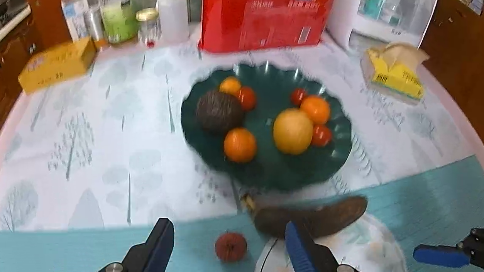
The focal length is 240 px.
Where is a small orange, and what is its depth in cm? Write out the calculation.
Position in the image: (239, 141)
Edge pixels: (240, 127), (240, 162)
Apparent span = 162 - 127 = 35 px
Real span ≈ 4.2 cm
Depth = focal length * real span / apparent span = 240 * 4.2 / 35 = 28.8 cm
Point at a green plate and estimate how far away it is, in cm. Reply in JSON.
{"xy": [274, 169], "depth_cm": 28.8}
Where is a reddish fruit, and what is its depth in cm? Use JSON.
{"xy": [321, 136], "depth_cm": 29.6}
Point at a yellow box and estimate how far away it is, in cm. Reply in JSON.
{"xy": [70, 59], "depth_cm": 37.3}
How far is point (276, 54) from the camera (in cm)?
45.1
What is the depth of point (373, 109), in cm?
37.0
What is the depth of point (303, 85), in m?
0.367
